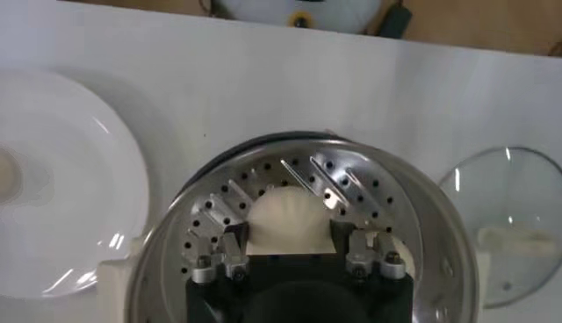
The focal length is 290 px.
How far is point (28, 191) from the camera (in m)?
0.40
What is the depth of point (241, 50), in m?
0.41
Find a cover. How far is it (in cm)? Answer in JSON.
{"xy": [515, 219], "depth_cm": 49.8}
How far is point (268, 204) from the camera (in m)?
0.24
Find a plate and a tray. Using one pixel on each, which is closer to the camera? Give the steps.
Plate: at (62, 202), depth ≈ 40.9 cm
Tray: at (351, 190), depth ≈ 30.3 cm
Compare the depths: 30.3 < 40.9
Closer to the camera: tray
